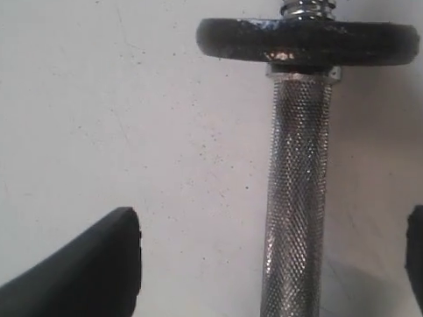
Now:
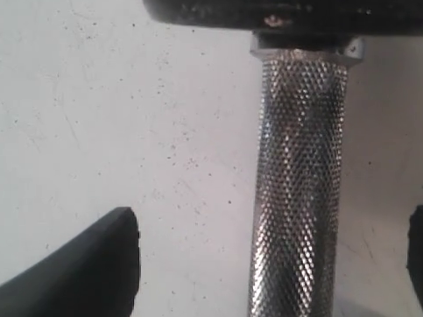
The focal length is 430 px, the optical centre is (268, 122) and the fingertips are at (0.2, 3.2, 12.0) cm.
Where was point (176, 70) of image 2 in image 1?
[206, 87]
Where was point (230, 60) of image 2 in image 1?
[247, 80]
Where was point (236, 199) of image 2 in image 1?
[252, 185]
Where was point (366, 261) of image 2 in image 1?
[350, 229]
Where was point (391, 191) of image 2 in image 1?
[368, 177]
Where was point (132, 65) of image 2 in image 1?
[172, 84]
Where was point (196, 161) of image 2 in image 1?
[221, 157]
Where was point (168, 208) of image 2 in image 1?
[200, 193]
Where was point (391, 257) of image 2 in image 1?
[368, 225]
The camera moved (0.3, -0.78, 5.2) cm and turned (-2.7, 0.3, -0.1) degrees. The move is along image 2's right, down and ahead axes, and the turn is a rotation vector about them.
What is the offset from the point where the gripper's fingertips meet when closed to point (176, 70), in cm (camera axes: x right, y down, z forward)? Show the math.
In image 1: (206, 87)
Lens distortion: small
Corrected for the turn = (206, 87) rotated by (2.7, -0.3, 0.1) degrees = (203, 66)
Parallax in x = 203 − 176 = 27 px
Pixels from centre = 203 − 268 = -65 px
Depth = (focal length × move right − pixels from centre × move ahead) / parallax = (430 × 0.3 − (-65) × 5.2) / 27 = (129 − (-338)) / 27 = 467 / 27 = 17.3 cm
Right of the camera = (x − centre x) × depth / focal length = (176 − 268) × 17.3 / 430 = -3.7 cm
Down from the camera = (y − centre y) × depth / focal length = (70 − 122) × 17.3 / 430 = -2.1 cm
Offset = (right, down, depth) − fingertips = (-3.7, -2.1, 17.3) − (0.2, 3.2, 12.0) = (-3.9, -5.3, 5.3) cm
Between the fingers? no
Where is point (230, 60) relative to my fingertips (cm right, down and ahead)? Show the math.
In image 1: (247, 80)
Lens distortion: small
Corrected for the turn = (247, 80) rotated by (2.7, -0.3, 0.1) degrees = (245, 59)
Parallax in x = 245 − 230 = 15 px
Pixels from centre = 245 − 268 = -23 px
Depth = (focal length × move right − pixels from centre × move ahead) / parallax = (430 × 0.3 − (-23) × 5.2) / 15 = (129 − (-119.6)) / 15 = 248.6 / 15 = 16.6 cm
Right of the camera = (x − centre x) × depth / focal length = (230 − 268) × 16.6 / 430 = -1.5 cm
Down from the camera = (y − centre y) × depth / focal length = (60 − 122) × 16.6 / 430 = -2.4 cm
Offset = (right, down, depth) − fingertips = (-1.5, -2.4, 16.6) − (0.2, 3.2, 12.0) = (-1.7, -5.6, 4.6) cm
Between the fingers? no
